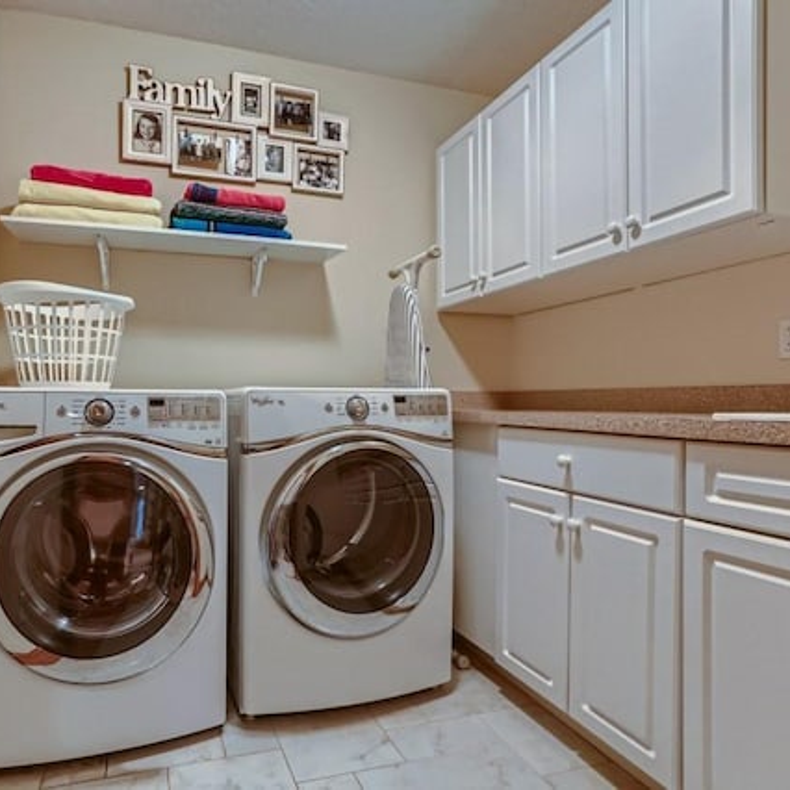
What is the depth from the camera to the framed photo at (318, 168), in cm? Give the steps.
Edges: (318, 147), (318, 195)
Physical size parallel to the image plane ≈ 19.9 cm
Apparent size = 195 − 147 = 48 px
Focal length ≈ 590 px
Depth = focal length × physical size / apparent size = 590 × 19.9 / 48 = 244.6 cm
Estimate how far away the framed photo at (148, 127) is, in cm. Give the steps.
Edges: (145, 101), (145, 164)
Physical size parallel to the image plane ≈ 23.6 cm
Apparent size = 164 − 101 = 63 px
Depth = focal length × physical size / apparent size = 590 × 23.6 / 63 = 221.0 cm
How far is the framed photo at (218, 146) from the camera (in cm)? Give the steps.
Edges: (172, 149), (256, 149)
Physical size parallel to the image plane ≈ 33.1 cm
Apparent size = 256 − 172 = 84 px
Depth = focal length × physical size / apparent size = 590 × 33.1 / 84 = 232.5 cm
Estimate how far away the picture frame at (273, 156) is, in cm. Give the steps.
Edges: (266, 135), (266, 182)
Physical size parallel to the image plane ≈ 19.2 cm
Apparent size = 182 − 135 = 47 px
Depth = focal length × physical size / apparent size = 590 × 19.2 / 47 = 241.0 cm
